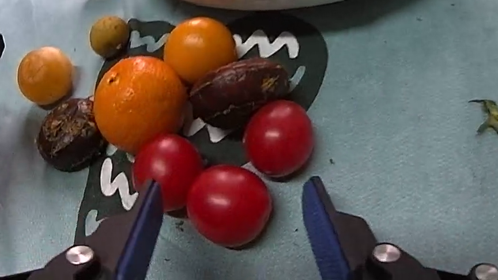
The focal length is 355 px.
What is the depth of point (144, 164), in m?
0.137
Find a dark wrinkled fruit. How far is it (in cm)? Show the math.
Pixel: (239, 93)
Edge pixels: (200, 119), (278, 64)
Size in the image = √((278 - 200)² + (119 - 64)²) = 95 px
True size ≈ 3.9 cm
Distance from the camera = focal length × true size / size in the image = 355 × 3.9 / 95 = 14.6 cm
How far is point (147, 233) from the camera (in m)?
0.094
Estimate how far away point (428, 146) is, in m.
0.129
